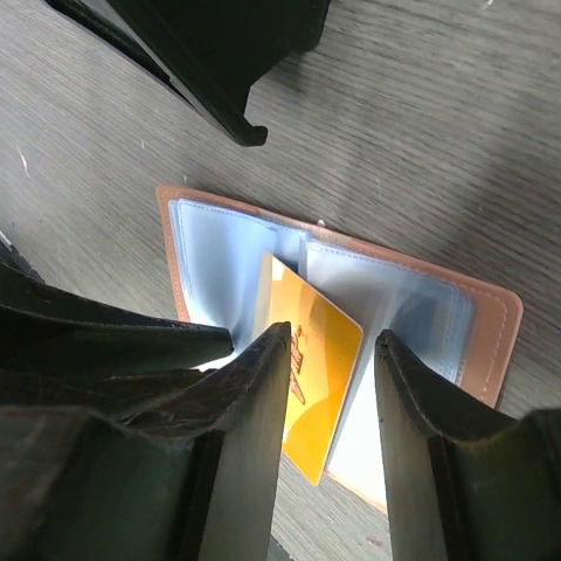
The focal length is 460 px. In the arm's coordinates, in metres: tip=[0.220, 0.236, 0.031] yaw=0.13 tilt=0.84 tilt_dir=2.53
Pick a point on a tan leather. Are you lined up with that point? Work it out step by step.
Tan leather: at (497, 304)
Where the gripper would land if lowered vertically: (350, 325)
Error right in the image ≈ 0.047 m
Error up in the image ≈ 0.018 m
Image right, in the arm's axes = (cos(yaw), sin(yaw)) = (cos(0.13), sin(0.13)) = (0.992, 0.130)
Image up, in the arm's axes = (-sin(yaw), cos(yaw)) = (-0.130, 0.992)
Move = error right * image right + error up * image up = 0.047 * (0.992, 0.130) + 0.018 * (-0.130, 0.992) = (0.044, 0.024) m
Goal = tip + move = (0.220, 0.236) + (0.044, 0.024) = (0.264, 0.260) m
Length of the move = sqrt(0.044^2 + 0.024^2) = 0.050 m
Lined up (within 0.02 m)? 0.050 >= 0.02, so no
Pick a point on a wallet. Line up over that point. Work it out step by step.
Wallet: at (458, 320)
Where the gripper would land if lowered vertically: (350, 325)
Error right in the image ≈ 0.036 m
Error up in the image ≈ 0.010 m
Image right, in the arm's axes = (cos(yaw), sin(yaw)) = (cos(0.13), sin(0.13)) = (0.992, 0.130)
Image up, in the arm's axes = (-sin(yaw), cos(yaw)) = (-0.130, 0.992)
Move = error right * image right + error up * image up = 0.036 * (0.992, 0.130) + 0.010 * (-0.130, 0.992) = (0.034, 0.015) m
Goal = tip + move = (0.220, 0.236) + (0.034, 0.015) = (0.254, 0.251) m
Length of the move = sqrt(0.034^2 + 0.015^2) = 0.037 m
Lined up before moving (within 0.02 m)? 0.037 >= 0.02, so no
